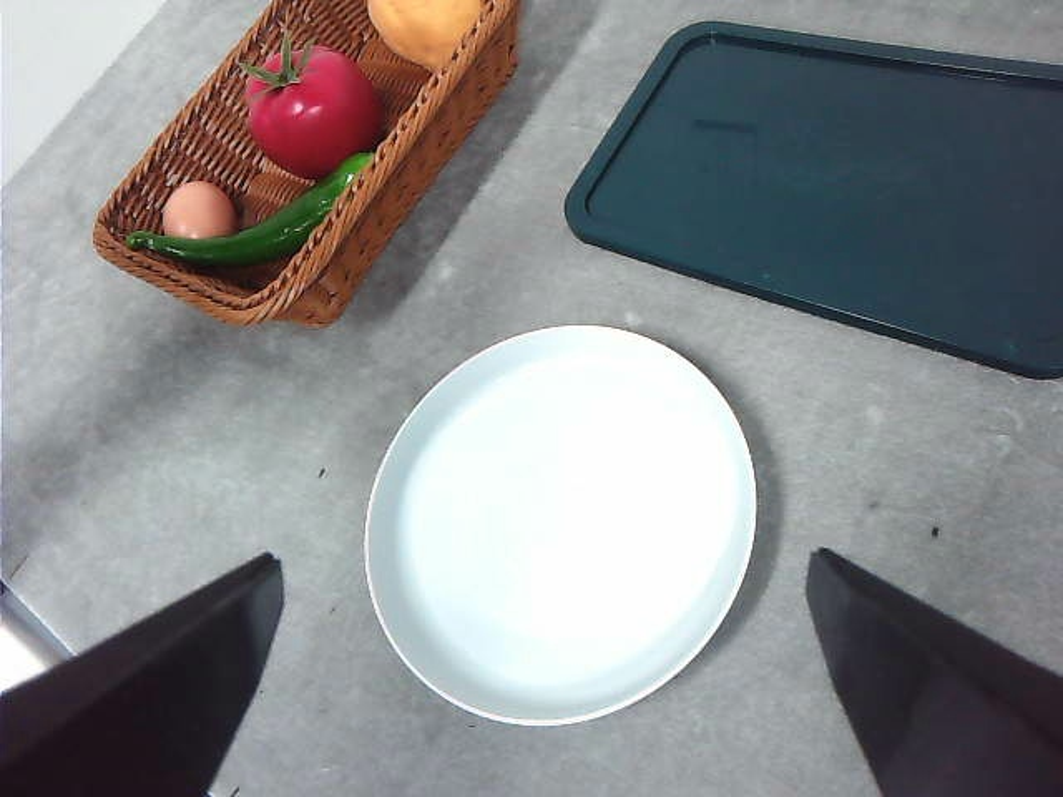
Identify whichever of the brown egg and the plate lies farther from the camera. -> The brown egg.
Identify whichever of the dark green tray and the red tomato lies farther from the camera. -> The red tomato.
30 cm wide hole, the plate pass or not
Return a boolean. -> True
How far into the scene is the green chili pepper, counting from the camera? -> Roughly 46.1 cm.
